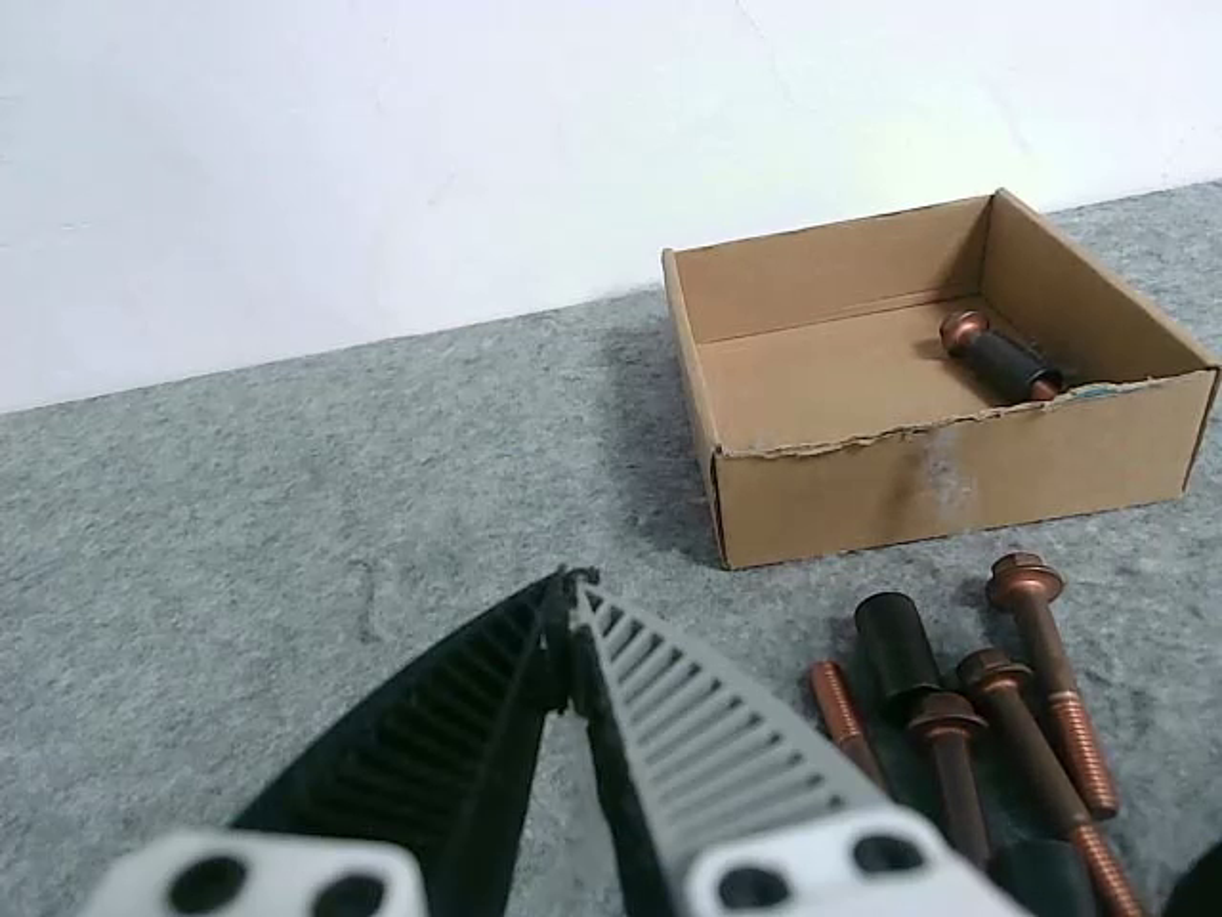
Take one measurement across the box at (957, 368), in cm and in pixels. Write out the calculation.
Real size: about 15.3 cm
Endpoints: (692, 417), (1178, 328)
Apparent size = sqrt((1178 - 692)^2 + (417 - 328)^2) = 494 px
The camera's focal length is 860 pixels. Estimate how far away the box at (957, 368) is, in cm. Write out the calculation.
Depth = focal length * real size / apparent size = 860 * 15.3 / 494 = 26.6 cm
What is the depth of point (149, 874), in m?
0.069
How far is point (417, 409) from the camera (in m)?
0.406
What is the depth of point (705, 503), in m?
0.319
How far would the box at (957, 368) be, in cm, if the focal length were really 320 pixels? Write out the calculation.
Depth = focal length * real size / apparent size = 320 * 15.3 / 494 = 9.9 cm
